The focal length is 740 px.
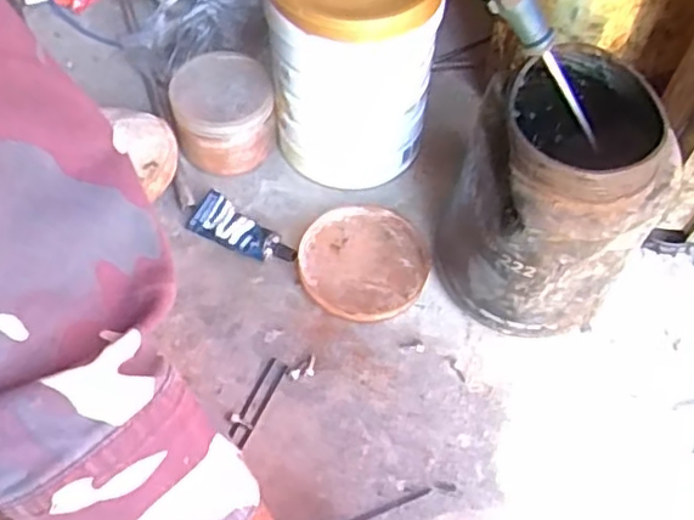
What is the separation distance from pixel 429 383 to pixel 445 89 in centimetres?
29.9

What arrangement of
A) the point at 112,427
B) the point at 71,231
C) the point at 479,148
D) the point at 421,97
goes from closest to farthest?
1. the point at 112,427
2. the point at 71,231
3. the point at 479,148
4. the point at 421,97

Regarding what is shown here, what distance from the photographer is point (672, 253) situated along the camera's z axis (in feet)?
1.921

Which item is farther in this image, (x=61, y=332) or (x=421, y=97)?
(x=421, y=97)

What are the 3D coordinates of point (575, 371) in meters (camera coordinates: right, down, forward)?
(0.166, 0.081, 0.535)

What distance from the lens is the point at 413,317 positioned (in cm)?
56.1

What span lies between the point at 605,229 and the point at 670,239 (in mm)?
185

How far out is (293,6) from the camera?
49.2 cm

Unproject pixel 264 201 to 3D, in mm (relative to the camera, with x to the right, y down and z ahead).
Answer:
(-69, -49, 620)

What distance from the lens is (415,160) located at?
636 mm

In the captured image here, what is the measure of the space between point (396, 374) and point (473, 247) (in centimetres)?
11.0

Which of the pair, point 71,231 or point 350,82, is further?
point 350,82

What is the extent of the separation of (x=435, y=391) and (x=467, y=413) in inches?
1.07

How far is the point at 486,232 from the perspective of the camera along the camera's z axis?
48.2 cm

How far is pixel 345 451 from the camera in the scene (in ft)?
1.668

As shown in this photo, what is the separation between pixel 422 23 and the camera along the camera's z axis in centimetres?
50.0

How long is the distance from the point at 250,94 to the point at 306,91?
0.061 meters

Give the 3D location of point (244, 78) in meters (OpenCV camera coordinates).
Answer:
(-0.083, -0.148, 0.603)

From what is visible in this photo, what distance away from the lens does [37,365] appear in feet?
0.830

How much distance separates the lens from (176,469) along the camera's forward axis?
25.2 cm

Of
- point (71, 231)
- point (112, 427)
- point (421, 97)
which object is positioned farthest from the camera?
point (421, 97)

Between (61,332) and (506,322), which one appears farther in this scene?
(506,322)

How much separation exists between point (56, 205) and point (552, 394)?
376 millimetres
